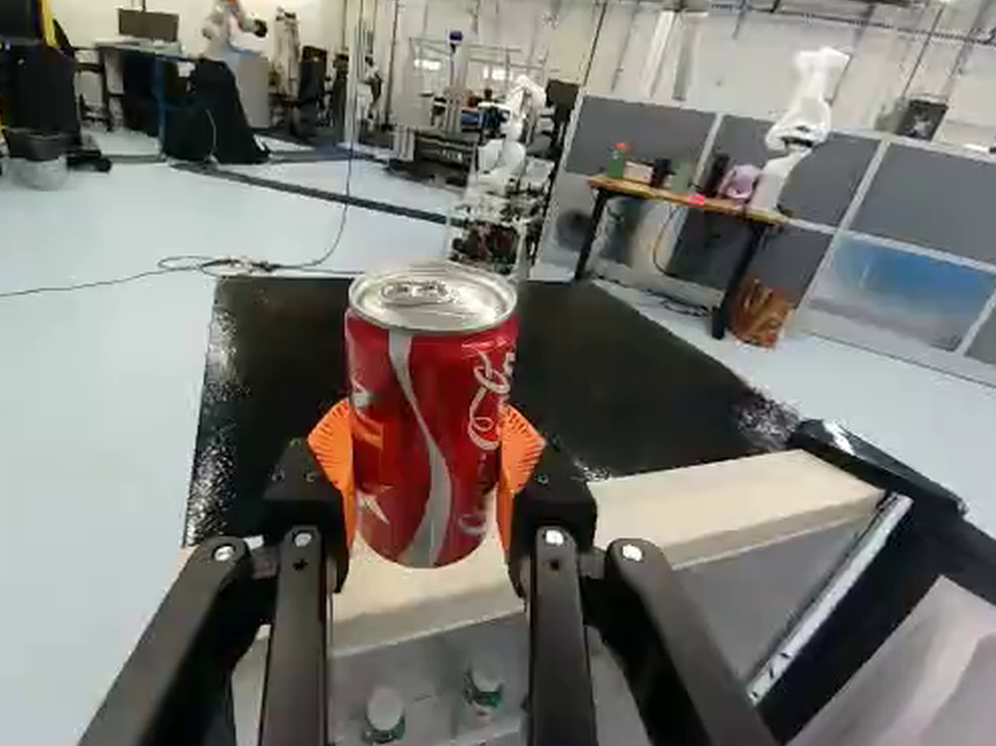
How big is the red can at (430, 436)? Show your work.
Physical size ≈ 11.1 cm
Endpoints: (430, 265), (430, 565)
Size in pixels = 565 - 265 = 300 px
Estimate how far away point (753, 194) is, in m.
2.634
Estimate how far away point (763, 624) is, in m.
0.391
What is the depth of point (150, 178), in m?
4.252
